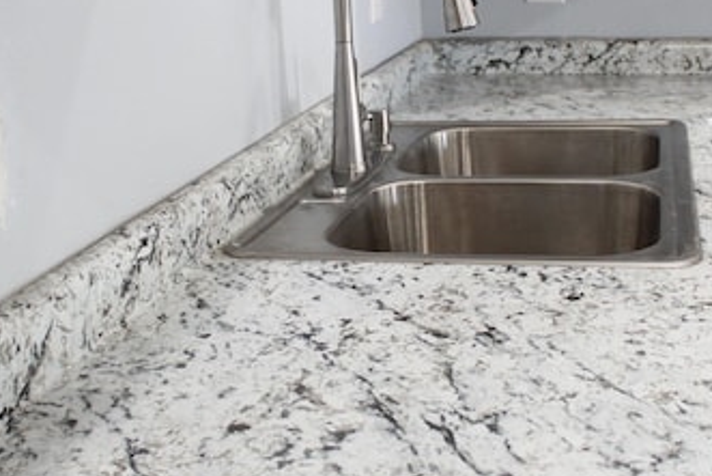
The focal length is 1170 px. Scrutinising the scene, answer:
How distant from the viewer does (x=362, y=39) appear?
202 cm

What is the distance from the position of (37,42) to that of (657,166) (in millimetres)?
1048

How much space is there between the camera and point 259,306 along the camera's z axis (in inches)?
43.0

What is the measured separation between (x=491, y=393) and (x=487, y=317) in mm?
169

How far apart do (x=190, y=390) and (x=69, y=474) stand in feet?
0.48

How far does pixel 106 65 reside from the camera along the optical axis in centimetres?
108

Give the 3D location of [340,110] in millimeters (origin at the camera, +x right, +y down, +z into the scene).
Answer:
(-20, -166, 1523)

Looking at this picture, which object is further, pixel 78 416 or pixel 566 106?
pixel 566 106

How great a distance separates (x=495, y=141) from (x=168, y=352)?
103 cm

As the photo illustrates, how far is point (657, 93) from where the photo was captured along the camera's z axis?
216 cm

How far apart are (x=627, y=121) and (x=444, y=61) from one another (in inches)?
26.9

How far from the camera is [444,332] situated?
1009 millimetres

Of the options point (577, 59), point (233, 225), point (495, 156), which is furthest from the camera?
point (577, 59)

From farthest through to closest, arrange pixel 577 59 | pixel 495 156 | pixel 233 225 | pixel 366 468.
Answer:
pixel 577 59 > pixel 495 156 > pixel 233 225 > pixel 366 468

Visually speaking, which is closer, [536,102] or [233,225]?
[233,225]

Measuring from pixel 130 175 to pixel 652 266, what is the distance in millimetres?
516

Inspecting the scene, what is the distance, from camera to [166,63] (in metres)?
1.21

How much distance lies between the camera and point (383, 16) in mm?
2185

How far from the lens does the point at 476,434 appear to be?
2.65ft

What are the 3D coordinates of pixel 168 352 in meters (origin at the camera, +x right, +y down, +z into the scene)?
(-0.16, 0.10, 0.99)

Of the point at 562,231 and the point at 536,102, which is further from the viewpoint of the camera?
the point at 536,102

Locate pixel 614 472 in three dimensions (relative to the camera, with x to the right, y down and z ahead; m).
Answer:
(0.16, 0.15, 0.75)

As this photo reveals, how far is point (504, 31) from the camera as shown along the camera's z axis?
2479mm
